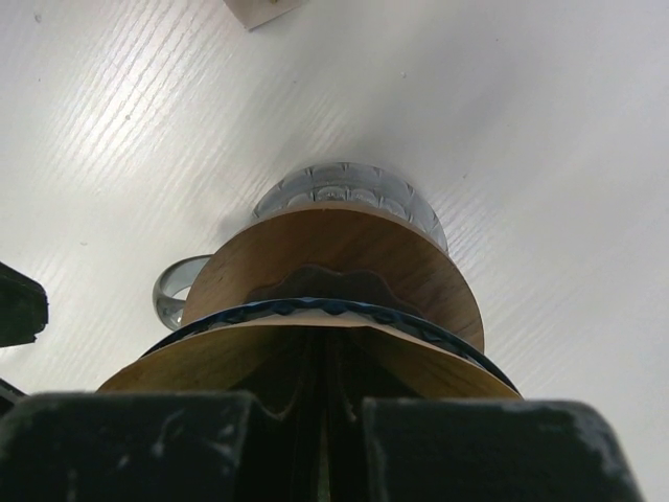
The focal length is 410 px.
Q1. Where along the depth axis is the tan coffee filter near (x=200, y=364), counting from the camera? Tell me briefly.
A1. I'd say 0.084 metres.

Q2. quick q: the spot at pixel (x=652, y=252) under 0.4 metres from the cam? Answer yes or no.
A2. yes

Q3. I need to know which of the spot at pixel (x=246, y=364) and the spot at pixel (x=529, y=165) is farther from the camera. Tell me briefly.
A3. That would be the spot at pixel (x=529, y=165).

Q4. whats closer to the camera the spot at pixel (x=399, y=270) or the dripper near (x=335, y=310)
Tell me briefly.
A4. The dripper near (x=335, y=310) sits closer.

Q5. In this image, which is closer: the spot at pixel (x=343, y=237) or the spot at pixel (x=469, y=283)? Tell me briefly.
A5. The closer one is the spot at pixel (x=343, y=237).

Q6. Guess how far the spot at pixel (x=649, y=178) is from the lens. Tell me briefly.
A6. The camera is 0.212 metres from the spot at pixel (x=649, y=178).

